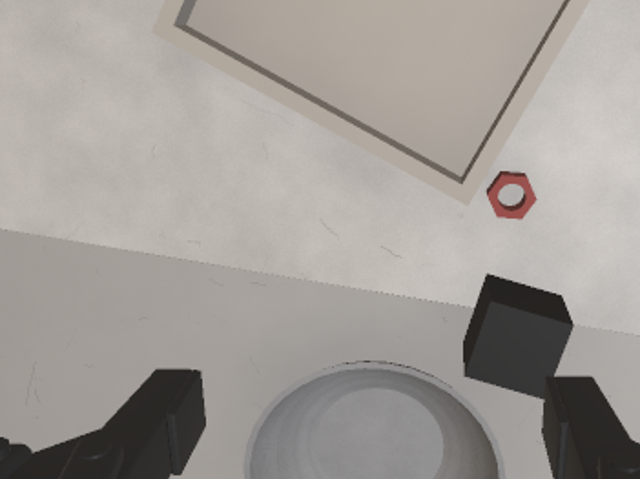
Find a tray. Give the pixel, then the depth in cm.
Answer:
(391, 33), 33.1 cm

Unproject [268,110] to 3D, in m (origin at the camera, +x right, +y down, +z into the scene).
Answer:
(-0.023, -0.058, 0.353)

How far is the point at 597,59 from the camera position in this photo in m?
0.32

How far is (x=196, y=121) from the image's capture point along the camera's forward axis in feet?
1.18

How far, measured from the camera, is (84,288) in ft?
1.29

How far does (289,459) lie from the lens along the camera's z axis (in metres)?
0.39

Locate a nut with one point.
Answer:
[516,208]

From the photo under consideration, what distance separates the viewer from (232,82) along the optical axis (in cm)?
35.2

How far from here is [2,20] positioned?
0.36 m

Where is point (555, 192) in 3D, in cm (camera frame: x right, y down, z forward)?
(10.7, -2.2, 34.1)

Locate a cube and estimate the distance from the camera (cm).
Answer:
(516,336), 32.4 cm

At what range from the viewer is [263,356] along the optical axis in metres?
0.39

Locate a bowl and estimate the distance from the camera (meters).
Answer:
(380,443), 0.386 meters

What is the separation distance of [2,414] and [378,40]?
10.86 inches

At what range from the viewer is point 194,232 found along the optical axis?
0.38 meters
